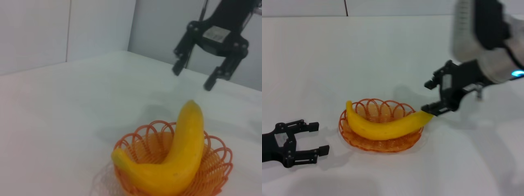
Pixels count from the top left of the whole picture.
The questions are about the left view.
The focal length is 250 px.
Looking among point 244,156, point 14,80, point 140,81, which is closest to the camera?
point 244,156

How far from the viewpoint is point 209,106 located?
1.999 ft

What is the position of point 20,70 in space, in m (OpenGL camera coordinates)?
(-0.242, 0.064, -0.569)

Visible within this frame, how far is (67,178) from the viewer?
0.30 meters

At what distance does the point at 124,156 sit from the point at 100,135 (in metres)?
0.15

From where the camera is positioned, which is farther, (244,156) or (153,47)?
(153,47)

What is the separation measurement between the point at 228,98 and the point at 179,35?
13.58 inches

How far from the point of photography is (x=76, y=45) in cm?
70.9

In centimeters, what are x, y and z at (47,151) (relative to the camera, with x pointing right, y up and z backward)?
(-10.8, -7.0, -33.7)

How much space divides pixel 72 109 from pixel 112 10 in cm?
47.9

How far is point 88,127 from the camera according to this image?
0.41 meters

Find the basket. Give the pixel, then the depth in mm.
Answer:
[219, 167], 304 mm

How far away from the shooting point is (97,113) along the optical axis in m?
0.46

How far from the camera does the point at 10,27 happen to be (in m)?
0.51

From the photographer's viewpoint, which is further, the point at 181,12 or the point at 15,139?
the point at 181,12

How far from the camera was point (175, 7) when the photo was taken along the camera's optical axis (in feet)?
2.97

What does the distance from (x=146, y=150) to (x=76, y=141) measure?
11.0cm

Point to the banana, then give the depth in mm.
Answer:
[176, 161], 274 mm

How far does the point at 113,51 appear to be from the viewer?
912 mm
